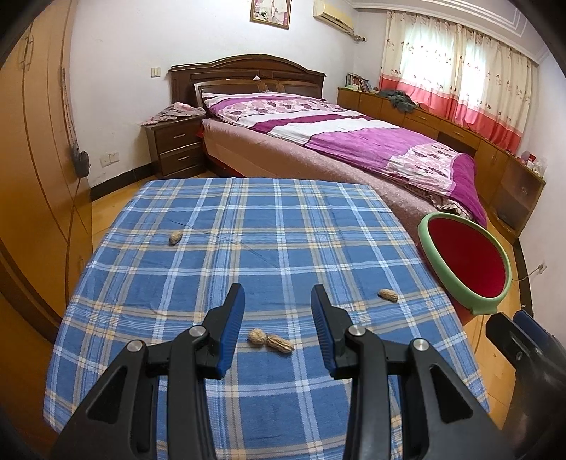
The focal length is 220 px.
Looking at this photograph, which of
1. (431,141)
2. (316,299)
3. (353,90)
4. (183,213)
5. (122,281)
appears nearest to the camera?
(316,299)

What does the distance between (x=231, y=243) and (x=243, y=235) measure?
26 mm

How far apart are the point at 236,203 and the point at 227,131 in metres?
1.163

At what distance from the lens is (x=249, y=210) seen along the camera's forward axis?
39.1cm

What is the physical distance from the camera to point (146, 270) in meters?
0.263

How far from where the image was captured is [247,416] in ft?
0.472

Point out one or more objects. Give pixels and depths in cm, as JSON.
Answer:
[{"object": "purple quilt", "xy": [353, 141], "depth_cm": 95.1}, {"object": "blue plaid tablecloth", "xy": [283, 247], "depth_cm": 32.2}, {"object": "nightstand", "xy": [174, 145], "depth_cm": 145.1}]

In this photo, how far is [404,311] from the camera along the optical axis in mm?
240

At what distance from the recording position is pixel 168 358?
0.209ft

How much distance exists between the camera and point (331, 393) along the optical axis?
0.166 metres

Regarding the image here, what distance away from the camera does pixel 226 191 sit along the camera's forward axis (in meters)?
0.436

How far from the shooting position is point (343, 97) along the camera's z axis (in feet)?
9.510

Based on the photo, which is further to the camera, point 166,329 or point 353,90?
point 353,90

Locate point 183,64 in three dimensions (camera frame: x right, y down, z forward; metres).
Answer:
(-0.850, -1.477, 1.327)

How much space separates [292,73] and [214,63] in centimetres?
105.7

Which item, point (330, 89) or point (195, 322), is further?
point (330, 89)

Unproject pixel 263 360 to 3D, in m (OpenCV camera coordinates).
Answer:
(-0.017, 0.127, 0.192)

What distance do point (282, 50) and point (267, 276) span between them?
8.976 feet
